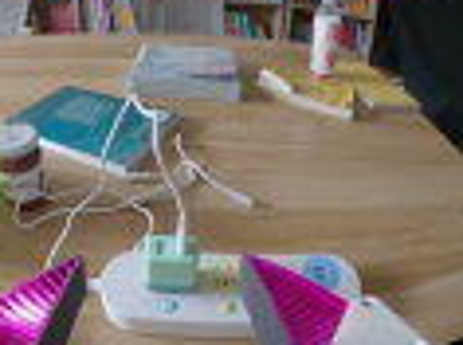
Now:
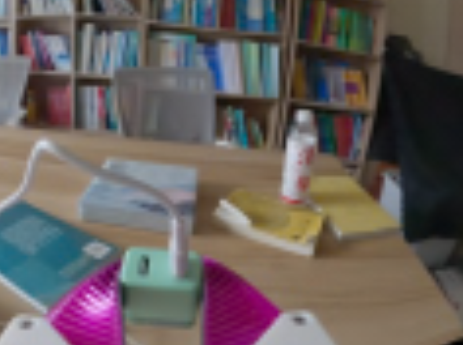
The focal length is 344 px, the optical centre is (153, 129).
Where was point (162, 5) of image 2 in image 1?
out of view
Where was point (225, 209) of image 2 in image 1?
[267, 79]
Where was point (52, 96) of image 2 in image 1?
[56, 13]
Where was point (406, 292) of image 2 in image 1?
[437, 155]
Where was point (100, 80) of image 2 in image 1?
out of view
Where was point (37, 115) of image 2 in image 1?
[42, 35]
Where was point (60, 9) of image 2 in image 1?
out of view
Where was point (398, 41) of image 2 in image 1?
out of view
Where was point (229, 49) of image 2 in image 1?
out of view
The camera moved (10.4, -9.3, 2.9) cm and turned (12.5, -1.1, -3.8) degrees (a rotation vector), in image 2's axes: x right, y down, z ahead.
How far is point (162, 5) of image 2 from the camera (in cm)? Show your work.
Same point in image 1: out of view, so can't triangulate
Depth by eye ~ 185.3 cm
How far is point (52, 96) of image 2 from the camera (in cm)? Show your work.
Same point in image 1: (56, 13)
Lens distortion: too large to triangulate
Depth by eye ~ 205.3 cm
